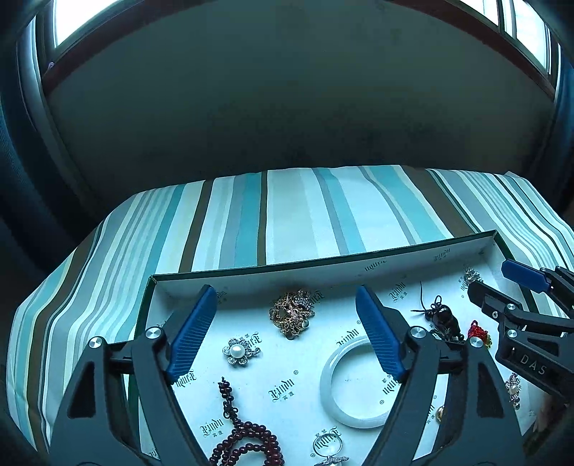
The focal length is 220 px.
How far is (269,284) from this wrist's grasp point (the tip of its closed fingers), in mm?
33

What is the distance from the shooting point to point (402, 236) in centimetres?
20.5

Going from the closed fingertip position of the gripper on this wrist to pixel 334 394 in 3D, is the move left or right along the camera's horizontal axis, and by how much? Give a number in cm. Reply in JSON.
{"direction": "right", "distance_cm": 3.3}

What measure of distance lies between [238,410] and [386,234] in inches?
8.04

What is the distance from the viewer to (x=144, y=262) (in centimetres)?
22.3

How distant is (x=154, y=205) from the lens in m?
0.29

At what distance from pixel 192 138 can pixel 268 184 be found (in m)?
0.31

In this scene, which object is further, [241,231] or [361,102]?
[361,102]

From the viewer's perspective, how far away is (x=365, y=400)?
11.0 cm

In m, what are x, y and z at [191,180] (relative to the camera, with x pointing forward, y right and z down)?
(0.555, -0.261, -0.140)

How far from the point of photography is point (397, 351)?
0.06 meters

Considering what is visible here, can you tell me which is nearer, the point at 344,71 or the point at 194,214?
the point at 194,214

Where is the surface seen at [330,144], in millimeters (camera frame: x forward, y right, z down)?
(520, 112, -221)

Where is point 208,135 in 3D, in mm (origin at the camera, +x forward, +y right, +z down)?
(470, -187, -231)

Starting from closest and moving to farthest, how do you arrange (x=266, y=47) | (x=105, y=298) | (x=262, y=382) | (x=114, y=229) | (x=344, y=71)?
(x=262, y=382) < (x=105, y=298) < (x=114, y=229) < (x=266, y=47) < (x=344, y=71)

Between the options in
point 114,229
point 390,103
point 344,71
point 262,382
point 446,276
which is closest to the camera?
point 262,382

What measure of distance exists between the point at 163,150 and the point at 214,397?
553 mm

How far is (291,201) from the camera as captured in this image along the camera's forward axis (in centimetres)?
25.8

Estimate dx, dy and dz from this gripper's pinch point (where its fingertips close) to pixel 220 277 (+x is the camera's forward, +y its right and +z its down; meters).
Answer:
(0.024, -0.048, -0.001)

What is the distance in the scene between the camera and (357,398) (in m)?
0.11

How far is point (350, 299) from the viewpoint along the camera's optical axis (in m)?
0.16

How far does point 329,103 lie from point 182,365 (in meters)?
0.53

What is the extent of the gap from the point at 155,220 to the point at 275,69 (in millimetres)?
378

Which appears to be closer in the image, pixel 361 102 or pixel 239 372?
pixel 239 372

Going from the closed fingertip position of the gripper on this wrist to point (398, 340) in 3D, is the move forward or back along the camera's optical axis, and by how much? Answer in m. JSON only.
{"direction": "back", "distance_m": 0.064}

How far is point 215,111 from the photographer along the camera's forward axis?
0.43 m

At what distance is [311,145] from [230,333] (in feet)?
1.58
